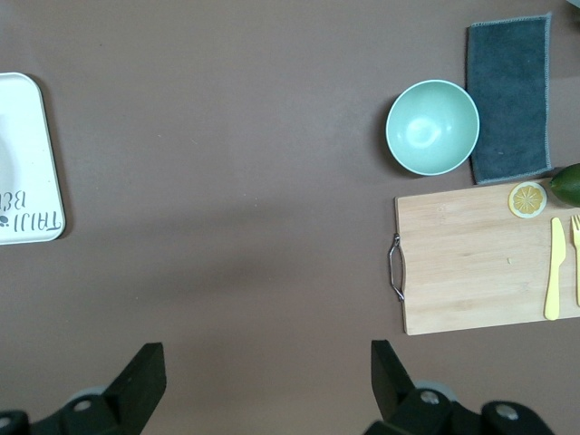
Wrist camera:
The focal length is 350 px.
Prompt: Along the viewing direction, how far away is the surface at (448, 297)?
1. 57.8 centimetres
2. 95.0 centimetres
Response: 1. 57.8 centimetres

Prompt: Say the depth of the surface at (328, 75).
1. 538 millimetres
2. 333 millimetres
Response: 1. 538 millimetres

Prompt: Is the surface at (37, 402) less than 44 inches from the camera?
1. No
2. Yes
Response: 2. Yes

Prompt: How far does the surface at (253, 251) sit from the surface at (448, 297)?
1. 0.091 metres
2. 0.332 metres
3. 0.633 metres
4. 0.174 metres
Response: 2. 0.332 metres

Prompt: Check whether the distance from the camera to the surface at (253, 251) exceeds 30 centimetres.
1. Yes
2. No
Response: 1. Yes

